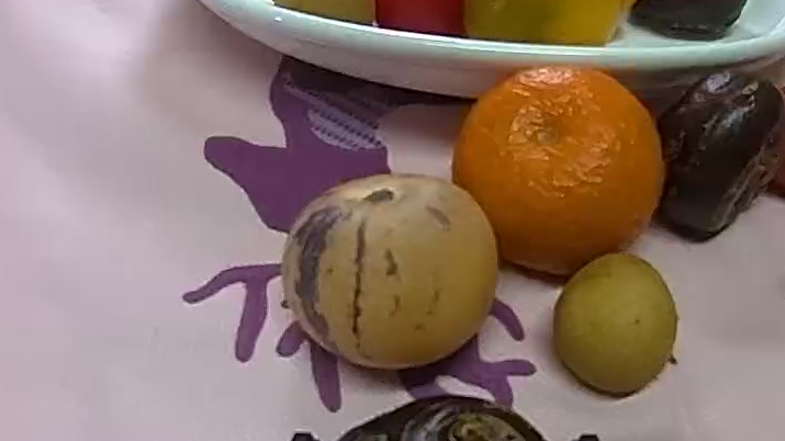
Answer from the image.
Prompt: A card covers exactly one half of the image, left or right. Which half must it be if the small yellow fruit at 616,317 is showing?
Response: left

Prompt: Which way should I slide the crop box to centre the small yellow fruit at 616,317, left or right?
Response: right

